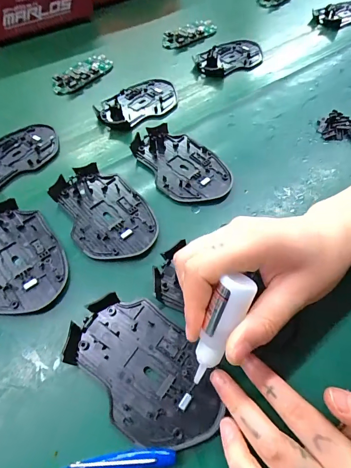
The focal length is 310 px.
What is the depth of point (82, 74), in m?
0.428
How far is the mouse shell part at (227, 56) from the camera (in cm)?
45.3
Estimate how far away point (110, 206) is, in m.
0.283
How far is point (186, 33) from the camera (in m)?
0.484
